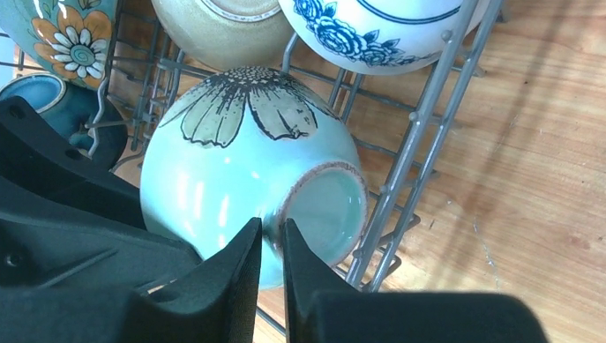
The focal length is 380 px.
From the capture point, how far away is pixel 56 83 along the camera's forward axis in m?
0.325

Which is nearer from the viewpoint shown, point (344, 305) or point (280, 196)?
point (344, 305)

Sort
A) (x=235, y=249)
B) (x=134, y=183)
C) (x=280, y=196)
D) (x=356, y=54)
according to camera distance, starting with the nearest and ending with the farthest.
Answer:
(x=235, y=249) < (x=280, y=196) < (x=356, y=54) < (x=134, y=183)

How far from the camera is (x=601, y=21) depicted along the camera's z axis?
18.4cm

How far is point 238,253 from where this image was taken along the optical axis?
0.336 ft

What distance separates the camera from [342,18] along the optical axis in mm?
163

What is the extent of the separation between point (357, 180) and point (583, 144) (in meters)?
0.119

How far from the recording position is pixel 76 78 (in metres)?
0.299

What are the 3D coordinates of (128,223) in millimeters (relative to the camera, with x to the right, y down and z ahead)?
(-83, 25, 176)

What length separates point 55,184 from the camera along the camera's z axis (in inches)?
6.79

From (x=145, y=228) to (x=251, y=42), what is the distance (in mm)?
113

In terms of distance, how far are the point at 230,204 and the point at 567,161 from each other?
167mm

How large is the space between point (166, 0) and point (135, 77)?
0.196 meters

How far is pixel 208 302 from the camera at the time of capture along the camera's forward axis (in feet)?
0.218

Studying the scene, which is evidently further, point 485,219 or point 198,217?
point 485,219

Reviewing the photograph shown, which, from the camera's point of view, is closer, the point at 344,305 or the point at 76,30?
the point at 344,305

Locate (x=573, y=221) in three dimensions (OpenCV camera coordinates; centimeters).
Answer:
(13.5, 2.5, 19.3)

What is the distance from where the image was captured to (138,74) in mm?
372

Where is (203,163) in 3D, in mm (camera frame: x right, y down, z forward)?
(-40, -3, 151)

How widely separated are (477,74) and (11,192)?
232 mm

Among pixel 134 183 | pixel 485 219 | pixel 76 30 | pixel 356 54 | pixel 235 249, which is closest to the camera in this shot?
pixel 235 249

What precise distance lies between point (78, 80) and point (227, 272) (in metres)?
0.289

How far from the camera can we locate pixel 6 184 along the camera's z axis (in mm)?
151
